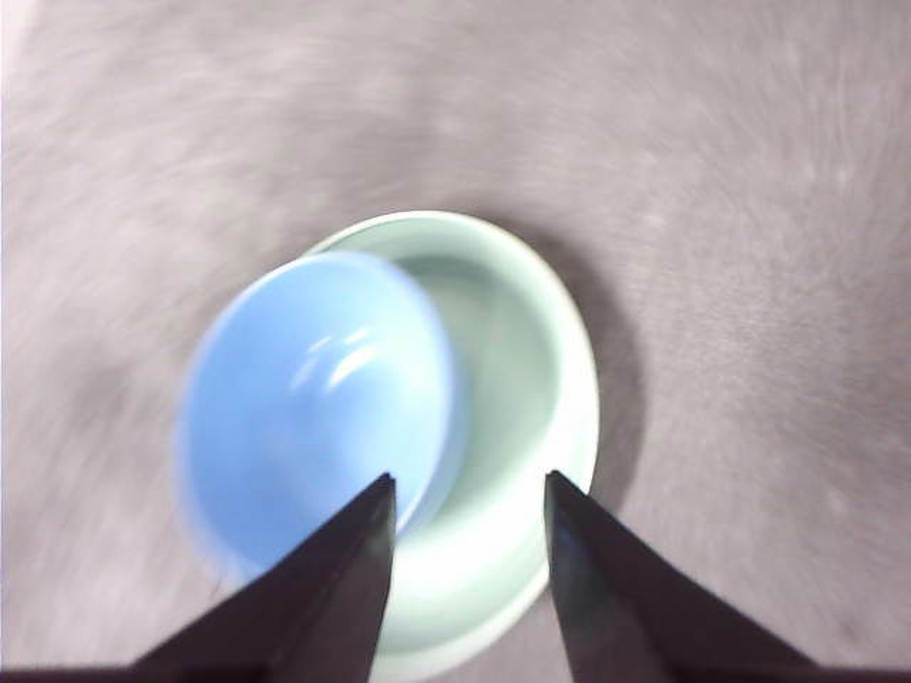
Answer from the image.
Query: Do I correct left or right to get aligned with the bowl seen at (319,404)? Answer in a sentence.
Result: For the bowl seen at (319,404), it's left.
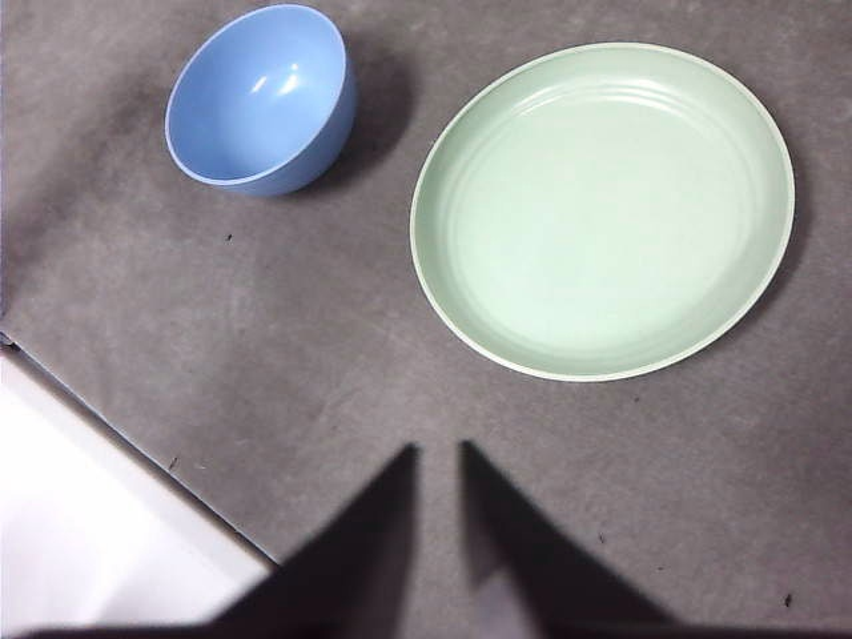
Query: Do I correct left or right to get aligned with the plate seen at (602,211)? Answer in a sentence.
Result: For the plate, it's right.
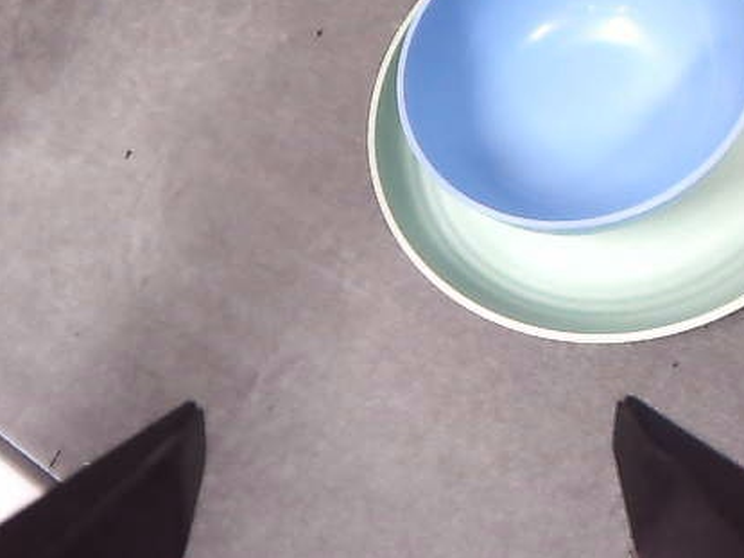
Query: Do I correct left or right to get aligned with the bowl seen at (585,56)? Answer in a sentence.
Result: For the bowl seen at (585,56), it's right.
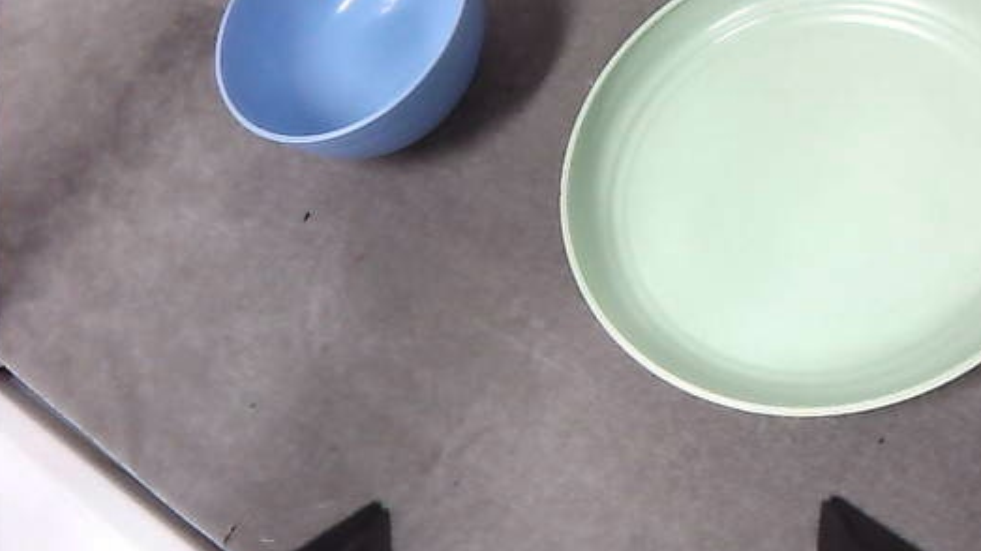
Query: Do I correct left or right to get aligned with the plate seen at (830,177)? Answer in a sentence.
Result: For the plate, it's right.
